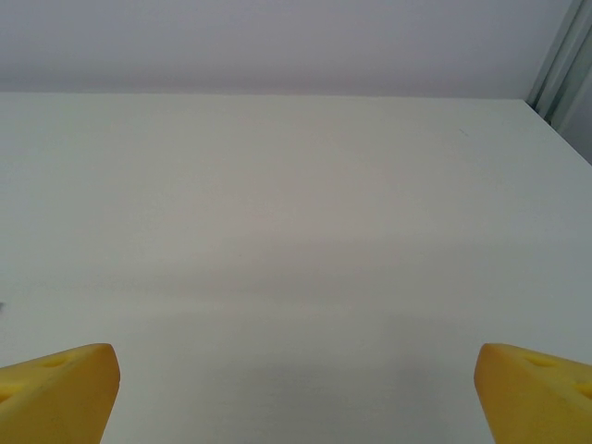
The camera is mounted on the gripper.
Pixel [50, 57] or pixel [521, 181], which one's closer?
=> pixel [521, 181]
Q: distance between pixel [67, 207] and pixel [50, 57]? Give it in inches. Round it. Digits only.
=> 11
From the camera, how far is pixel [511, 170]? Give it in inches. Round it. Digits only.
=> 12
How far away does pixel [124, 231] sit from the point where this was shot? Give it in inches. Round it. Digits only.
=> 10
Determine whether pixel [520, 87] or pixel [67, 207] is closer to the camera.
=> pixel [67, 207]
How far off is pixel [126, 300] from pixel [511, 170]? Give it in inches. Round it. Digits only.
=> 12
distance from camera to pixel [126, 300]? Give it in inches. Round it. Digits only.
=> 8
